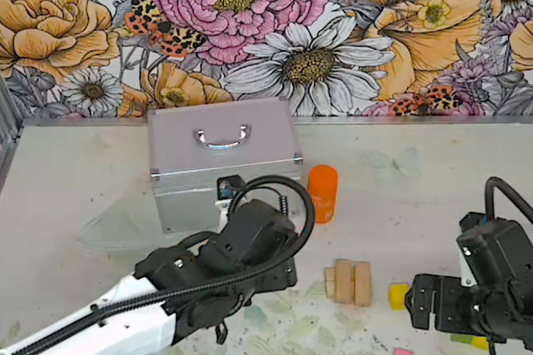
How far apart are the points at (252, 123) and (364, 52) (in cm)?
30.4
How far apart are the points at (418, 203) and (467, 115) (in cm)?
29.5
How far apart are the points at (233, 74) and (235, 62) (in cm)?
3.0
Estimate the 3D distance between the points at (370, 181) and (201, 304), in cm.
65.5
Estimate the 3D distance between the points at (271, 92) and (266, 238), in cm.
67.1
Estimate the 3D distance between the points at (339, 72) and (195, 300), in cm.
75.4
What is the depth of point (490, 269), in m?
0.604
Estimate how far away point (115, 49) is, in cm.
113.8
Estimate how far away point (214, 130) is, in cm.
99.5
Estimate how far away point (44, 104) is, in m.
1.253
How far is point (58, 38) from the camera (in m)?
1.120
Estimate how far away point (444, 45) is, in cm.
112.6
